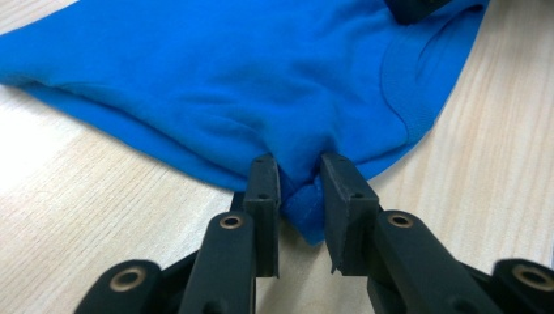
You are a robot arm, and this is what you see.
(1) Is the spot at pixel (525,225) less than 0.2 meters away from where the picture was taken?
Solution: Yes.
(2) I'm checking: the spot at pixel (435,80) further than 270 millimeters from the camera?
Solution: No.
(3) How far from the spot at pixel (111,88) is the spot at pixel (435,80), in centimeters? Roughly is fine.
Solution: I get 15 centimeters.
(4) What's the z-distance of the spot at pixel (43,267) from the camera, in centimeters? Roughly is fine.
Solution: Looks like 10 centimeters.
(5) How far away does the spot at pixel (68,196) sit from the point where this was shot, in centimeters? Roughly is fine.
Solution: 11 centimeters from the camera.
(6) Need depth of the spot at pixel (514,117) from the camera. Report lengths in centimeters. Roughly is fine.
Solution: Roughly 14 centimeters.
